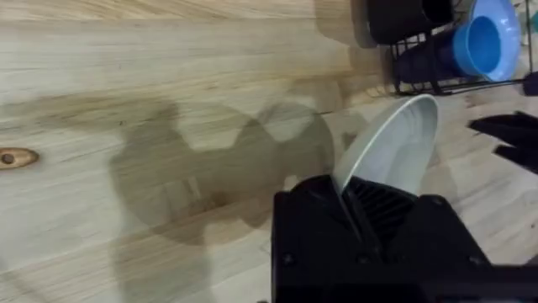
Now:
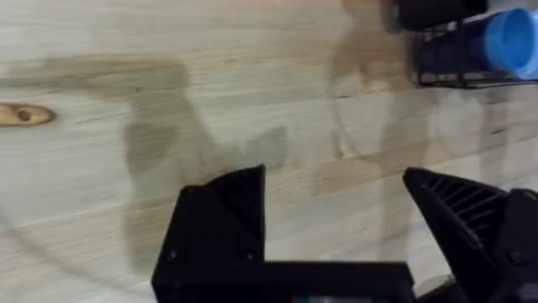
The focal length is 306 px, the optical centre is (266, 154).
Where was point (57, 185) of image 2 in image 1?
[43, 226]
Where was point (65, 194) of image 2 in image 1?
[52, 234]
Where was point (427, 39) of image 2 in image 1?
[400, 51]
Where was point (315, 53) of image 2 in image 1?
[294, 73]
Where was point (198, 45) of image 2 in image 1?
[178, 75]
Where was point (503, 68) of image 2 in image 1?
[474, 73]
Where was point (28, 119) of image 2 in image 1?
[11, 162]
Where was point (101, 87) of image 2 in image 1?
[83, 124]
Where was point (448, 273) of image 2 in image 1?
hidden
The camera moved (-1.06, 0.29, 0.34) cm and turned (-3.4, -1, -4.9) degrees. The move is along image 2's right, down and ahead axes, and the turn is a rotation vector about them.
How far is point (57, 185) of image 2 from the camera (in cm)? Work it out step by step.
Same point in image 1: (43, 226)
Lens distortion: small
Corrected for the turn = (43, 226) rotated by (3.4, 1, 4.9) degrees = (49, 188)
Disparity in x = 49 - 57 = -8 px, too small to triangulate
Depth ≈ 30.0 cm
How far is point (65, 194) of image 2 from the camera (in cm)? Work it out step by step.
Same point in image 1: (52, 234)
Lens distortion: small
Corrected for the turn = (52, 234) rotated by (3.4, 1, 4.9) degrees = (57, 196)
Disparity in x = 57 - 65 = -8 px, too small to triangulate
Depth ≈ 30.3 cm
